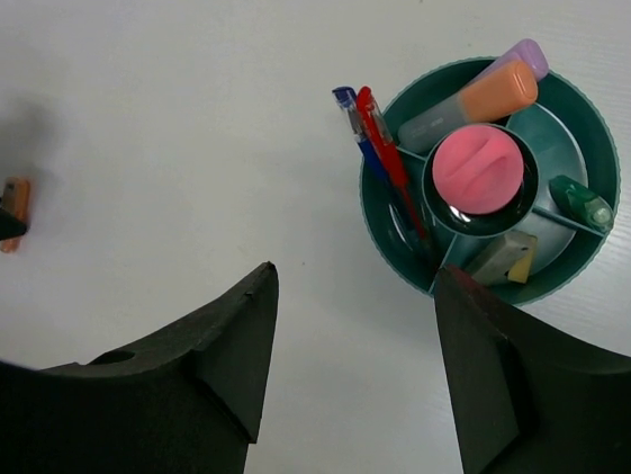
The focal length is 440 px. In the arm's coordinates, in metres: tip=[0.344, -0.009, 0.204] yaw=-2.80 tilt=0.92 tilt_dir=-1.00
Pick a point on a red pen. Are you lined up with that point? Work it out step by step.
Red pen: at (370, 113)
Going straight down, the gripper lands at: (428, 246)
Gap right in the image ≈ -0.022 m
Gap up in the image ≈ 0.079 m
Image right, in the arm's axes = (cos(yaw), sin(yaw)) = (cos(-2.80), sin(-2.80)) = (-0.942, -0.335)
Image up, in the arm's axes = (-sin(yaw), cos(yaw)) = (0.335, -0.942)
Move = gap right * image right + gap up * image up = -0.022 * (-0.942, -0.335) + 0.079 * (0.335, -0.942) = (0.047, -0.067) m
Target = tip + move = (0.344, -0.009) + (0.047, -0.067) = (0.391, -0.076) m
Length of the move = sqrt(0.047^2 + (-0.067)^2) = 0.082 m
Lined up (within 0.02 m)? 0.082 >= 0.02, so no
